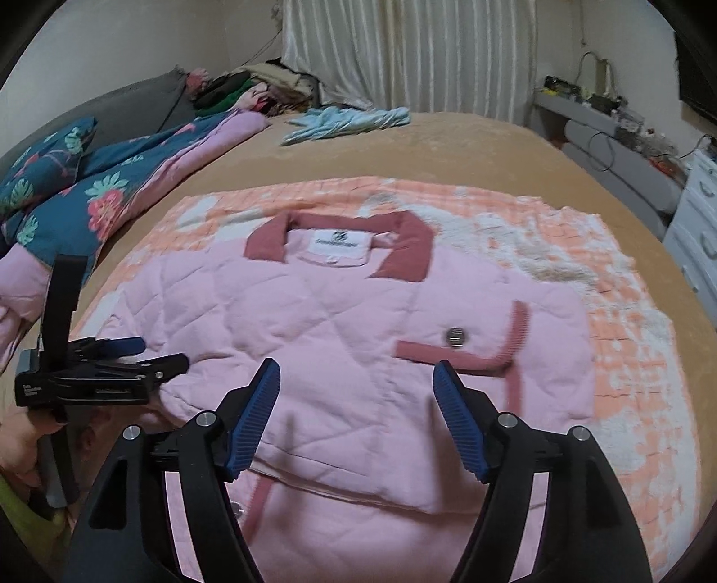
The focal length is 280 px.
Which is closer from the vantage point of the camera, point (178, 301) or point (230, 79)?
point (178, 301)

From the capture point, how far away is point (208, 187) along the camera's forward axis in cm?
63.7

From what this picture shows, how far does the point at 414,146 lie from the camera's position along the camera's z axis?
2.324 feet

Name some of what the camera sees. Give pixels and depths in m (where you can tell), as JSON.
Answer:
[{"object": "tan bed", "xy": [471, 143], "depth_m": 0.745}, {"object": "fuzzy orange-and-white checked blanket", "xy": [629, 287]}]

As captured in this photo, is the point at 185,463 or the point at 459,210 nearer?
the point at 185,463

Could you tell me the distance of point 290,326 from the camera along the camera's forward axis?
18.8cm

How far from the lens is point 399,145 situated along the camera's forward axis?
711 millimetres

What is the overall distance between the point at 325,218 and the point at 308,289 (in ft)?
0.671

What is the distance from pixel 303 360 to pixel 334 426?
4.8 cm

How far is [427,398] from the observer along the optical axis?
0.514 feet

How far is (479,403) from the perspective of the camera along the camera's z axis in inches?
3.41

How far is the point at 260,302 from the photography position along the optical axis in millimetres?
204

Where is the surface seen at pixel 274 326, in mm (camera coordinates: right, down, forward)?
(-59, 25, 189)

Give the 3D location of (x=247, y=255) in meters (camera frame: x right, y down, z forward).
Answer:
(-0.139, -0.046, 0.324)

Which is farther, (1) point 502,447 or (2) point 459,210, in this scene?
(2) point 459,210

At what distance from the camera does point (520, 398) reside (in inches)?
5.91

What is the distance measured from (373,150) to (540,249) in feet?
1.772

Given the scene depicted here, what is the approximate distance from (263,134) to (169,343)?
3.856 feet
